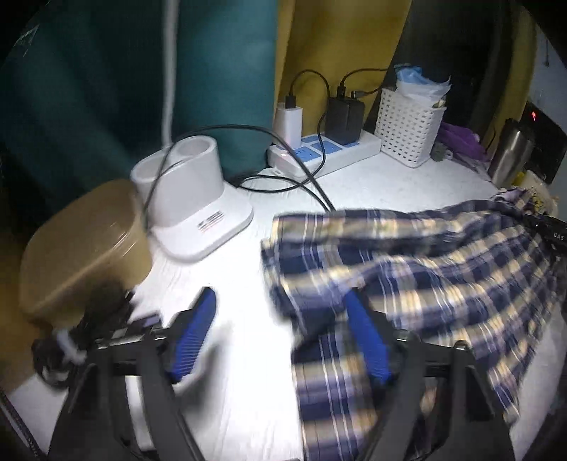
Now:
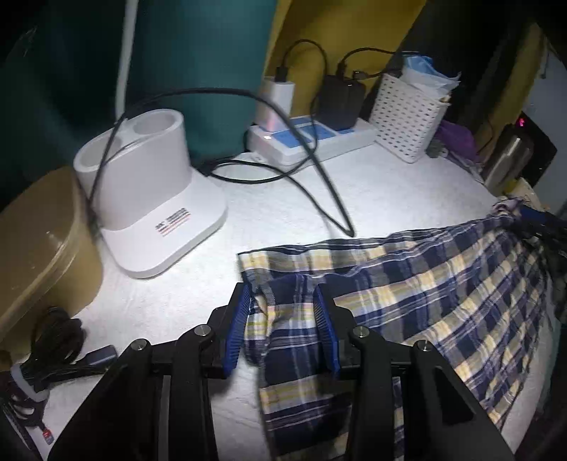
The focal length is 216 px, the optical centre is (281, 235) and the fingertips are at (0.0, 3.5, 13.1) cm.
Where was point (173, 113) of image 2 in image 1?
[208, 139]
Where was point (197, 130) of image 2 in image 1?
[228, 151]
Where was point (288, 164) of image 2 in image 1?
[302, 176]
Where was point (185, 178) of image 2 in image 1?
[219, 189]
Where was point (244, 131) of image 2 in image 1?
[265, 150]
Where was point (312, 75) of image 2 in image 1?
[316, 99]
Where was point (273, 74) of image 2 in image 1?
[284, 101]
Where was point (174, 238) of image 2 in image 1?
[212, 233]
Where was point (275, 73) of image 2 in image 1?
[285, 101]
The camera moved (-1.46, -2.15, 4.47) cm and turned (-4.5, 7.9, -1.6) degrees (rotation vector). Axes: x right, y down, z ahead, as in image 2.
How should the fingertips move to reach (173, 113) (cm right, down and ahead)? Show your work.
Same point in image 1: (208, 139)
Lens distortion: too large to triangulate
Depth: about 14.0 cm
Right of the camera: about -8.9 cm
Down from the camera: about -10.0 cm
From the fingertips = (right, down, depth) - fingertips = (-8.9, -10.0, 14.0) - (0.0, 3.5, 13.1) = (-8.9, -13.5, 0.9) cm
Between the fingers? no
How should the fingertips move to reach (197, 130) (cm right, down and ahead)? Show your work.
Same point in image 1: (228, 151)
Lens distortion: too large to triangulate
Depth: about 18.3 cm
Right of the camera: about -8.2 cm
Down from the camera: about -10.3 cm
From the fingertips = (right, down, depth) - fingertips = (-8.2, -10.3, 18.3) - (0.0, 3.5, 13.1) = (-8.2, -13.8, 5.2) cm
Between the fingers? no
